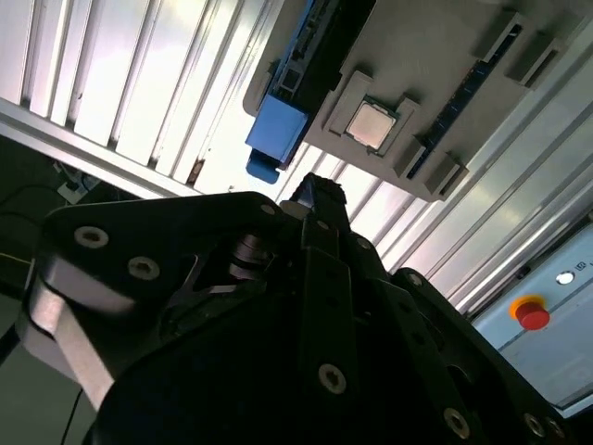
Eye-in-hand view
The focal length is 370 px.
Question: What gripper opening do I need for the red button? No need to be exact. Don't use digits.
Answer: Three centimetres

